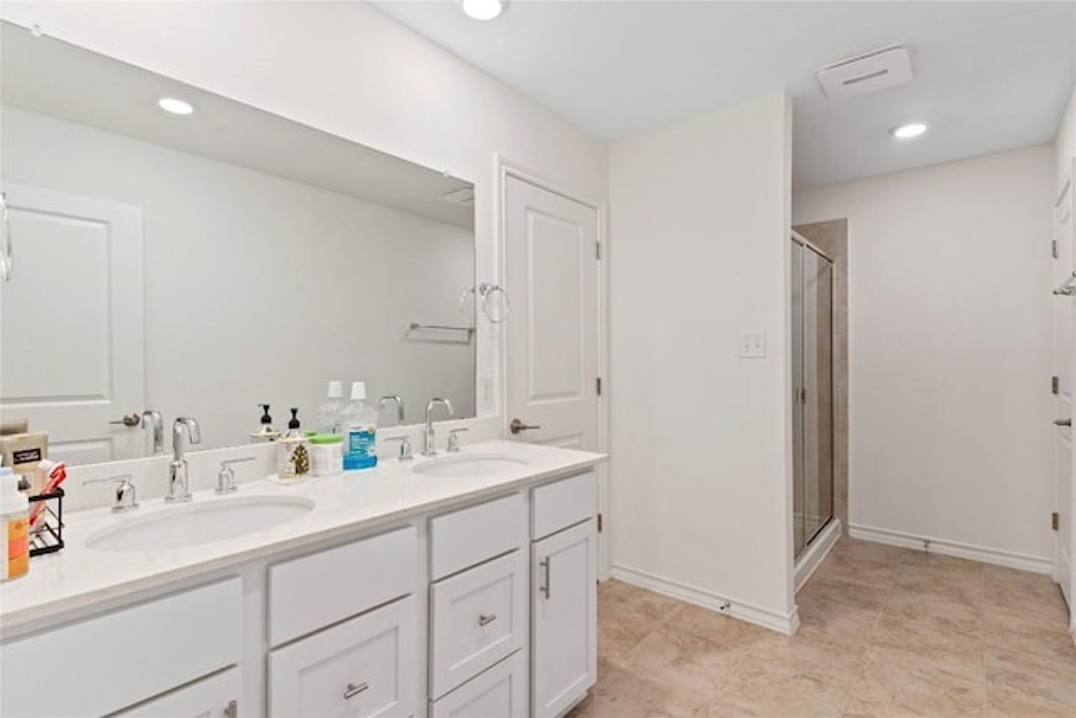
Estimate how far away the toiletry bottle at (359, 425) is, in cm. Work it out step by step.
Edge pixels: (359, 381), (359, 470)
True size ≈ 27.3 cm
Size in the image = 470 − 381 = 89 px
Focal length ≈ 550 px
Distance = focal length × true size / size in the image = 550 × 27.3 / 89 = 168.7 cm
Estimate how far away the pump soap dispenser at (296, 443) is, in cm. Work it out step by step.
Edge pixels: (294, 407), (294, 479)
True size ≈ 19.5 cm
Size in the image = 479 − 407 = 72 px
Distance = focal length × true size / size in the image = 550 × 19.5 / 72 = 149.0 cm
